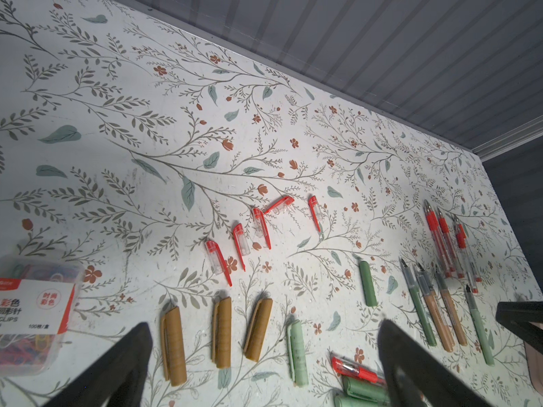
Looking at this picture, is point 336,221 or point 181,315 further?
point 336,221

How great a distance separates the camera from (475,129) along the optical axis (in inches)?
27.61

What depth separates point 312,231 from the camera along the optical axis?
0.326 meters

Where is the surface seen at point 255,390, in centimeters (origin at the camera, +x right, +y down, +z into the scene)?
(-1.6, 17.2, 22.3)

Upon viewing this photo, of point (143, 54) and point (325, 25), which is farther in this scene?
point (325, 25)

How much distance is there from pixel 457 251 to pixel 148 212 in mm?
582

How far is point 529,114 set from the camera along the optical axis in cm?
65.7

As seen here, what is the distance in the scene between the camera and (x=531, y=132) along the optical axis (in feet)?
2.260

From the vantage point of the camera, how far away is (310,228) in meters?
0.327

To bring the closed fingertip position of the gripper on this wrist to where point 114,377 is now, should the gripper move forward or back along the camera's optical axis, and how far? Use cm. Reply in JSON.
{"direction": "back", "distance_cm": 2.5}

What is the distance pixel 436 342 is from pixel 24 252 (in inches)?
20.66

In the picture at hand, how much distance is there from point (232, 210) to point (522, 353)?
0.631 metres

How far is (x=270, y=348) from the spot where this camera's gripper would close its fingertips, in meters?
0.176

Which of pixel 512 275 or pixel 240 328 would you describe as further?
pixel 512 275

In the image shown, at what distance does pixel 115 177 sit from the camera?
22.8 cm

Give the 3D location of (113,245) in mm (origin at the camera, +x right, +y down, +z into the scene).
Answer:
(-148, 37, 208)

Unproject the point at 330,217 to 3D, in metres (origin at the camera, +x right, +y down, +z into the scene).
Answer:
(0.089, 0.021, 0.352)

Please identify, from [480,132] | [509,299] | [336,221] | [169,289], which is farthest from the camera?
[480,132]

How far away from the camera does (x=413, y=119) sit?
0.644 meters

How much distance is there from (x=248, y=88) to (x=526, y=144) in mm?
863

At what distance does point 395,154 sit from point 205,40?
43.0 cm

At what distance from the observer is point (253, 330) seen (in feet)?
0.775

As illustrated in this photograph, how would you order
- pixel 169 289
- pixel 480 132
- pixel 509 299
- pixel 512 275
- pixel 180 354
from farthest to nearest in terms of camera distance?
1. pixel 480 132
2. pixel 512 275
3. pixel 509 299
4. pixel 169 289
5. pixel 180 354

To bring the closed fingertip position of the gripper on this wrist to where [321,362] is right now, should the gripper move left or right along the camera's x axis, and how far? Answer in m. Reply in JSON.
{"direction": "right", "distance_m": 0.060}

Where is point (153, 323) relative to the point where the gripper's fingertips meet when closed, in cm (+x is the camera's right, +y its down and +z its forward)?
(-10.3, 5.1, 10.7)

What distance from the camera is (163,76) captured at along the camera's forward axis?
297 millimetres

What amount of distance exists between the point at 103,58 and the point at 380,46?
466mm
